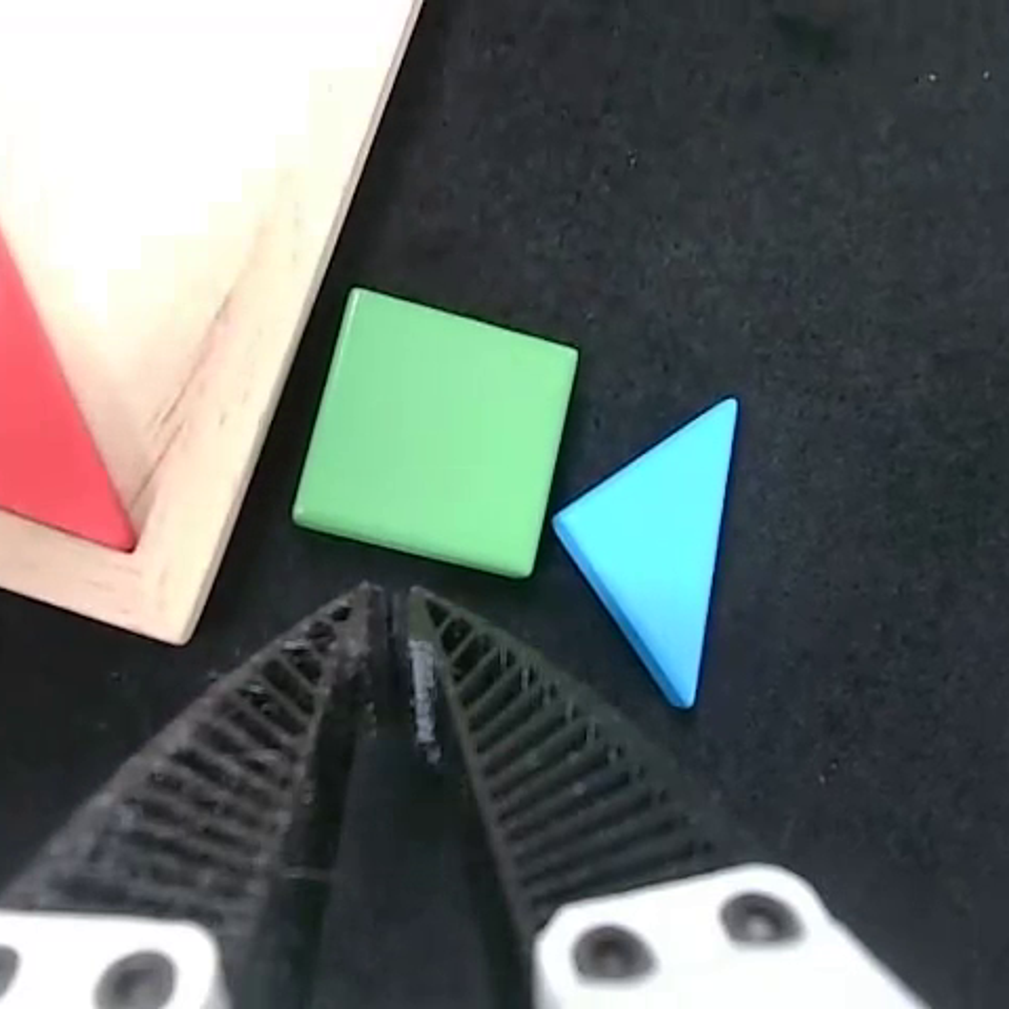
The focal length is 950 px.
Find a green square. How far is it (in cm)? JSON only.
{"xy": [436, 431], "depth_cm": 14.4}
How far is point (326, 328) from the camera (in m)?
0.153
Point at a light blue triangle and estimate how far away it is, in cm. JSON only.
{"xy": [656, 547], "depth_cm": 14.8}
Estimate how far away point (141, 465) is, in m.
0.144
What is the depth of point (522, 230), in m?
0.160
